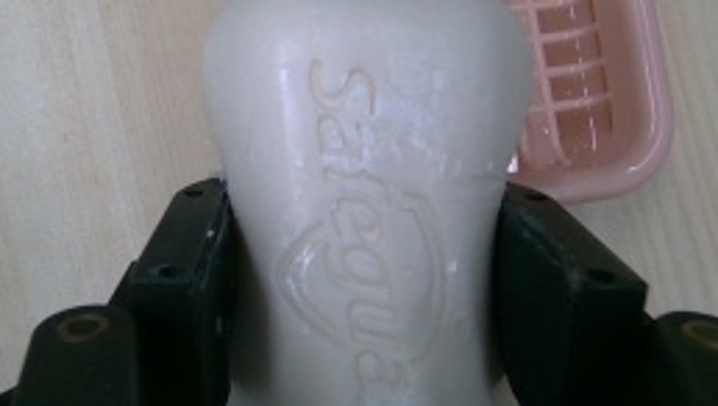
distance camera to the spot at pixel [538, 276]: 0.07 meters
distance camera to the pink soap dish at pixel [563, 15]: 0.18 meters
distance camera to the white soap bar at pixel [363, 123]: 0.07 meters
distance camera to the spot at pixel [588, 301]: 0.07 meters
distance camera to the spot at pixel [285, 126]: 0.07 meters
distance camera to the spot at pixel [441, 98]: 0.07 meters
the spot at pixel [23, 198] depth (from camera): 0.17 meters
